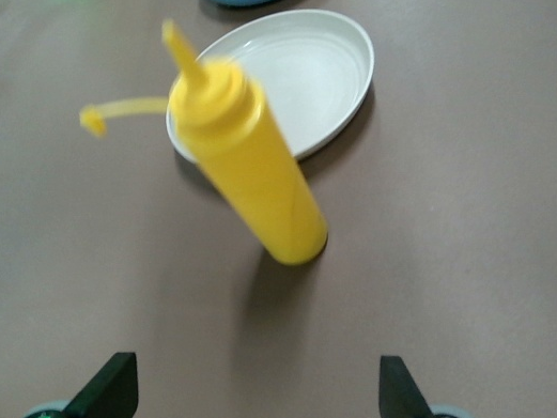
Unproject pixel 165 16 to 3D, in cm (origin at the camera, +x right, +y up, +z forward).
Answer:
(-15.0, 25.5, 55.3)

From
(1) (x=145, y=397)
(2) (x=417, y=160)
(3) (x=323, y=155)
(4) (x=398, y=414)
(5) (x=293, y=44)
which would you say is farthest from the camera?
(5) (x=293, y=44)

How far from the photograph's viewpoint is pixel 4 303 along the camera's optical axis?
1.205 feet

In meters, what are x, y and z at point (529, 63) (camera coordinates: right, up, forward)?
(0.197, 0.114, 0.318)

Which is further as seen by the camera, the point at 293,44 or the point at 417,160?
the point at 293,44

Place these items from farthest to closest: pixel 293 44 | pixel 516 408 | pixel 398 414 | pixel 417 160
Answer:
1. pixel 293 44
2. pixel 417 160
3. pixel 516 408
4. pixel 398 414

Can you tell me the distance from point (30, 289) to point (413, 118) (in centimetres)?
35.7

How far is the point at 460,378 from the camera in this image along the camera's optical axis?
8.66 inches

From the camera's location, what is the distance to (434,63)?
352mm

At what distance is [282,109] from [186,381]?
0.236 metres

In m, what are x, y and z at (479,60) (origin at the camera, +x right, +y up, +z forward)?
(0.166, 0.123, 0.337)

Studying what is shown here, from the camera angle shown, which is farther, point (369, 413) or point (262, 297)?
point (262, 297)

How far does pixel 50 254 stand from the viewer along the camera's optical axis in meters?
0.380

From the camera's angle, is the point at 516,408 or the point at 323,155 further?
the point at 323,155

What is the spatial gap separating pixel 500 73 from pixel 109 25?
1.705 feet

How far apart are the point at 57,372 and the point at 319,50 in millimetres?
353

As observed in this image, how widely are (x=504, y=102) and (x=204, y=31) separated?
13.77 inches

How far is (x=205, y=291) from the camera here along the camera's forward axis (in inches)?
11.97

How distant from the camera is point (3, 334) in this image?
0.348m

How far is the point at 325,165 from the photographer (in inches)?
12.99

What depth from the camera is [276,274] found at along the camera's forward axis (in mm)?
291

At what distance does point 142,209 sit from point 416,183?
234mm

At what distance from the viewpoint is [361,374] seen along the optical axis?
236 mm
